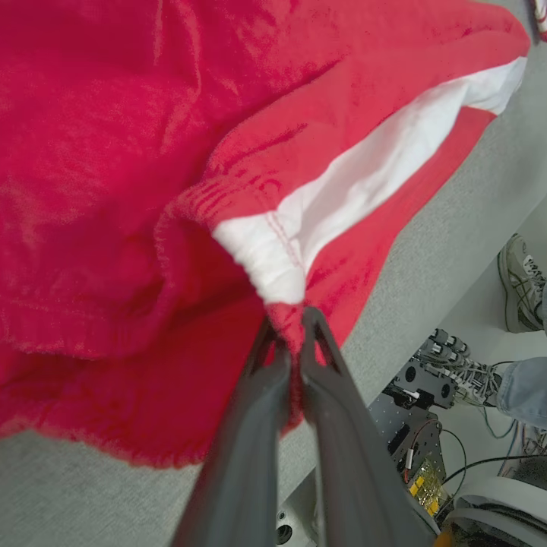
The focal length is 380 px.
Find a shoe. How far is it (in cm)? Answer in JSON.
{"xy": [520, 276], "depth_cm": 93.2}
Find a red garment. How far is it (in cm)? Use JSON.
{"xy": [71, 145], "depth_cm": 12.6}
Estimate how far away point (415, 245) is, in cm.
25.2
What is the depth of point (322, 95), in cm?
16.9
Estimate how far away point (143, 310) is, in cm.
14.0
